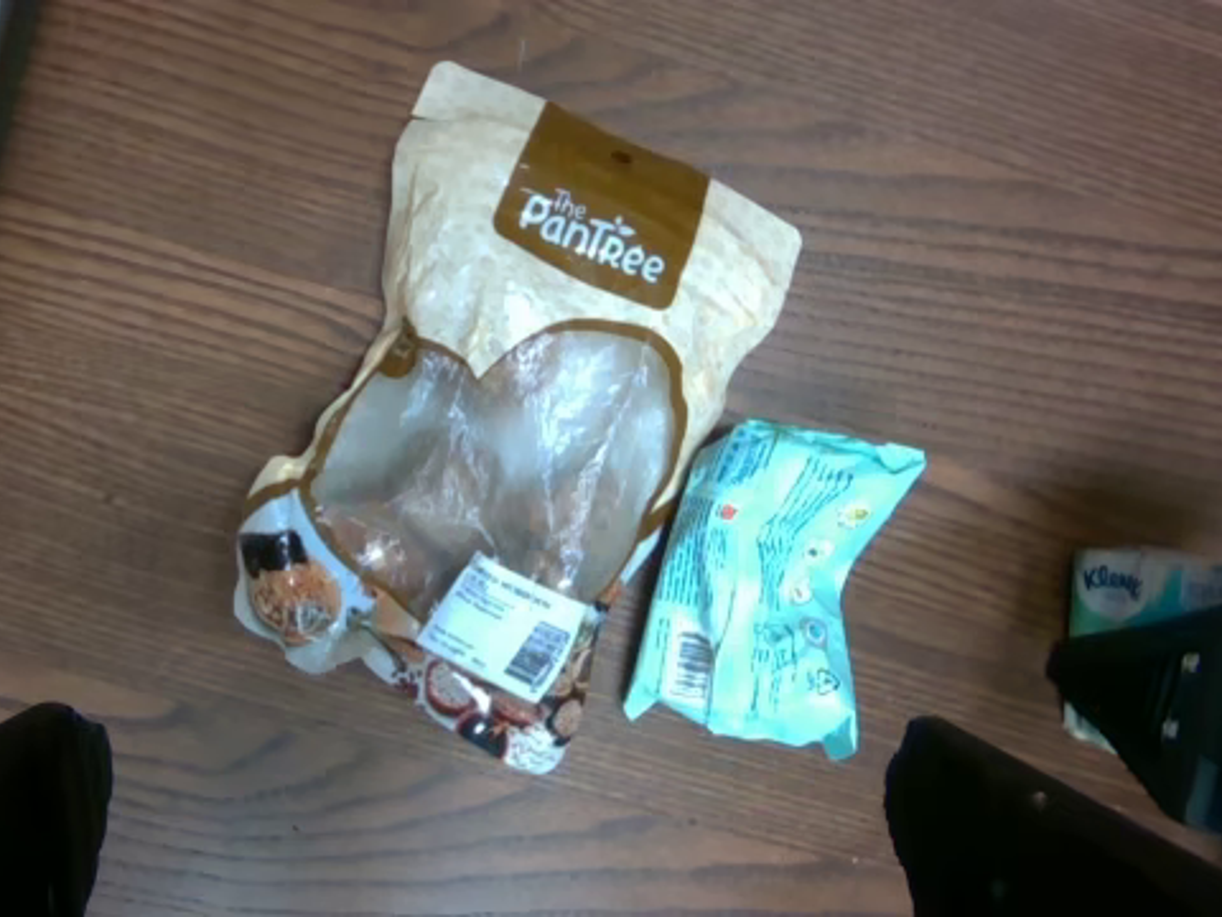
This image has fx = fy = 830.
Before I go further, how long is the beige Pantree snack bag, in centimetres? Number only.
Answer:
21.2
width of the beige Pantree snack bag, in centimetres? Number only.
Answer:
12.0
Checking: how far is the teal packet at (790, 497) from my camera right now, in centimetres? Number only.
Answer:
28.7
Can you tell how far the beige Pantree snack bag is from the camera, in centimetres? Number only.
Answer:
27.6
